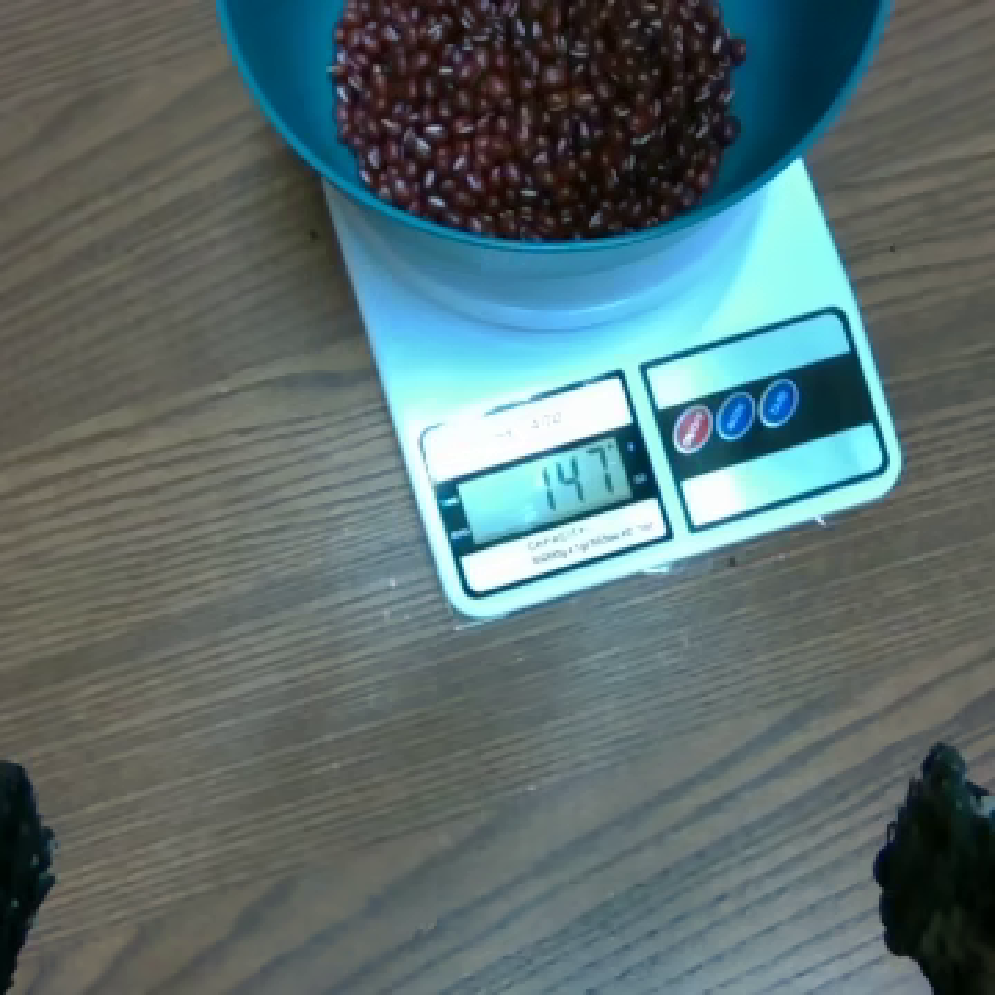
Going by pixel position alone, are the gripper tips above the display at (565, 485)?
No.
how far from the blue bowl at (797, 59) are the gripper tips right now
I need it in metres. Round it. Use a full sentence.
Measured at the fingertips, my distance to the blue bowl at (797, 59) is 0.24 m.
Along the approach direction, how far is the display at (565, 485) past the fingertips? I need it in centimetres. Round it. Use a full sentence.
Measured along the approach axis, the fingertips are short of the display at (565, 485) by 19 cm.
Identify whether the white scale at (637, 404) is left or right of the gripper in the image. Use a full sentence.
Horizontally, the white scale at (637, 404) is offset from the gripper to the right.
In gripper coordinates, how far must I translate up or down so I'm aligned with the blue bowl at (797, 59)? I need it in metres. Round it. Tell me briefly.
Go 0.07 m up.
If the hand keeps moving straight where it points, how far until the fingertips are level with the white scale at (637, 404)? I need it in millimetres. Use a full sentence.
Only counting the approach direction, the white scale at (637, 404) is forward of the fingertip plane by 198 mm.
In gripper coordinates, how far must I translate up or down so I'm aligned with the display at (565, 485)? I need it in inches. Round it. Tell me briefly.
Move 2 in down.
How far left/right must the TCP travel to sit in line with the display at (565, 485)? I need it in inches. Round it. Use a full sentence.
The left/right gap between the gripper fingers and the display at (565, 485) measures 1 in right.
